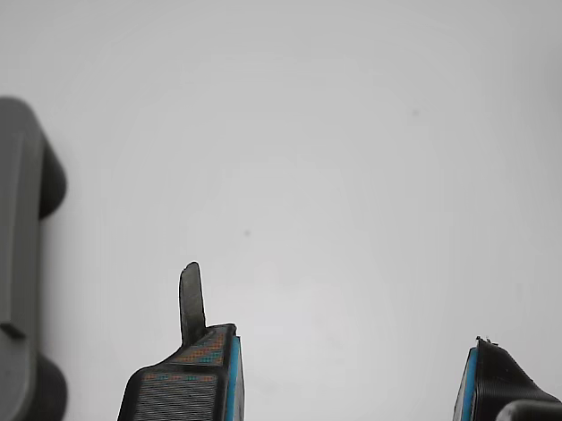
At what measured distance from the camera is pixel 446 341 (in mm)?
288

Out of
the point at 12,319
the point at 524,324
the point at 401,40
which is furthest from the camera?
the point at 401,40

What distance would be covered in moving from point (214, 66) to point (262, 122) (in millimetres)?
52

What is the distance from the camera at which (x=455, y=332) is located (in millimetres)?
289

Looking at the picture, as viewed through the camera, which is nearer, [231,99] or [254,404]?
[254,404]

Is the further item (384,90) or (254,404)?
(384,90)

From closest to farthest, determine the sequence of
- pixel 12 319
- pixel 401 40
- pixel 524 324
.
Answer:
pixel 12 319 → pixel 524 324 → pixel 401 40

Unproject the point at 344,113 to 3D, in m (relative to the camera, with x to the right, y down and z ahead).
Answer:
(0.036, -0.055, 0.349)

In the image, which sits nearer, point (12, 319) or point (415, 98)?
point (12, 319)

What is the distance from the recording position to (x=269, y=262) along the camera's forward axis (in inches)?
12.09

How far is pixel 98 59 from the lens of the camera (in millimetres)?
369

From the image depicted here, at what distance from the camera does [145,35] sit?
0.378 m

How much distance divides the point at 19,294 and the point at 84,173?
0.112m

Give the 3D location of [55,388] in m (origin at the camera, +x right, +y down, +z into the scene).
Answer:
(-0.109, 0.084, 0.265)

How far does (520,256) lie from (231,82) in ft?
0.634

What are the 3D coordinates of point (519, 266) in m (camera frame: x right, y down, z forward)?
(0.126, 0.029, 0.305)

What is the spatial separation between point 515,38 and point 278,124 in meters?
0.182

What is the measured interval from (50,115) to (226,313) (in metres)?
0.167

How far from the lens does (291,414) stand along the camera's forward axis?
10.69 inches

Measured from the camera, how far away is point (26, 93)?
35.7 cm

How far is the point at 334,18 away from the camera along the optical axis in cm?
38.5

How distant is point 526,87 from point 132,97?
24.7cm

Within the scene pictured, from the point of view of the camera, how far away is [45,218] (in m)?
0.317
